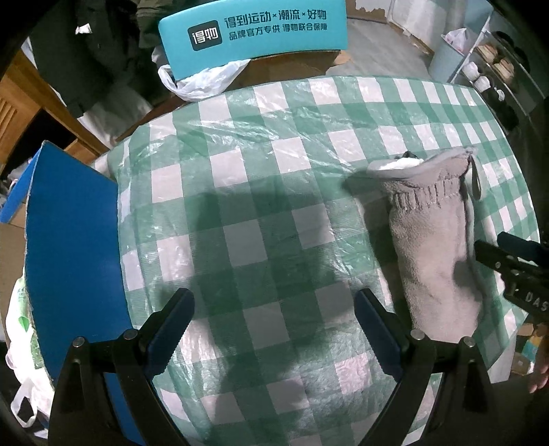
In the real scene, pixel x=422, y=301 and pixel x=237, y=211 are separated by 17.7cm, point to point.
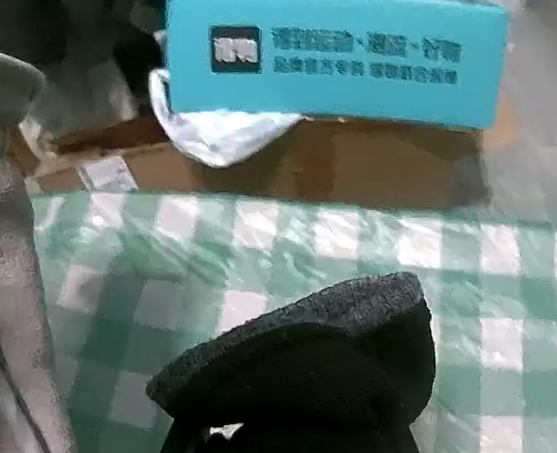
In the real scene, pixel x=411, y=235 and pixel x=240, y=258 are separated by 12.4cm, point to point.
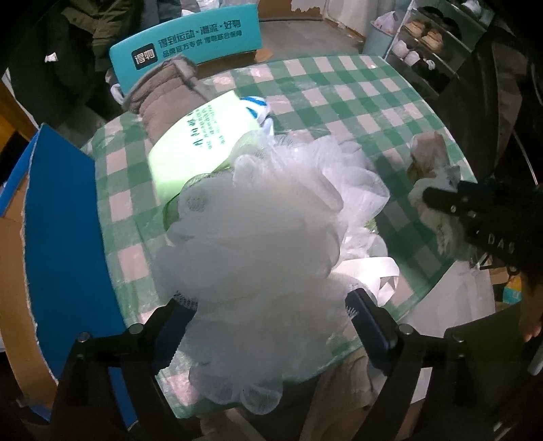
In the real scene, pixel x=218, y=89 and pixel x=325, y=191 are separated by 24.9cm, point to point.
